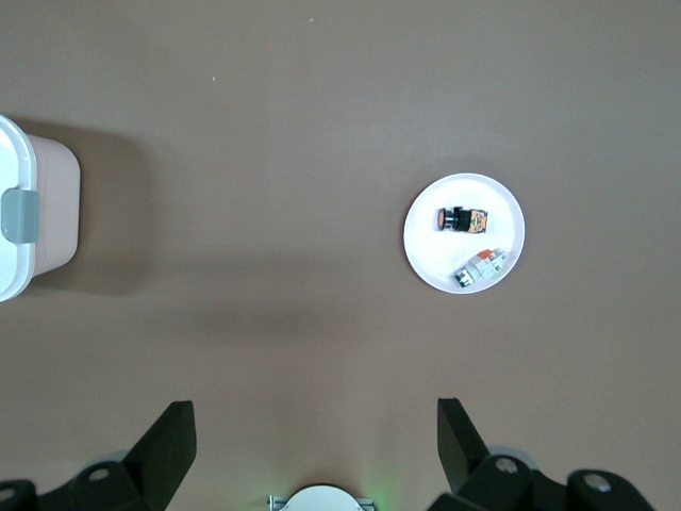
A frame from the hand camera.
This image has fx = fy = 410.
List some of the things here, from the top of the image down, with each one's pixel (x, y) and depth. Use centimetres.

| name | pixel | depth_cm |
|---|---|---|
| white plastic container | [39, 177] | 51.7 |
| white round plate | [433, 254] | 64.5 |

